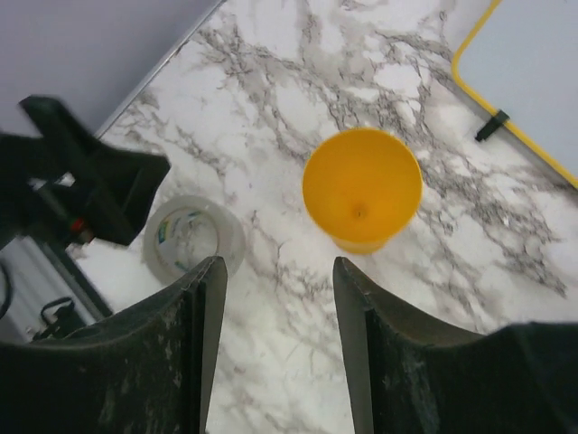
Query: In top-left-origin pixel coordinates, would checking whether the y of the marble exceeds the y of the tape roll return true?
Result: no
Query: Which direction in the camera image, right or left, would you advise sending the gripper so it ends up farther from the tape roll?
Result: right
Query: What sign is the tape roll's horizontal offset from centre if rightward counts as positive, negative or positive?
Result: negative
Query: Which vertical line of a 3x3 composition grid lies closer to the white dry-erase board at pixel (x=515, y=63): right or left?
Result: right
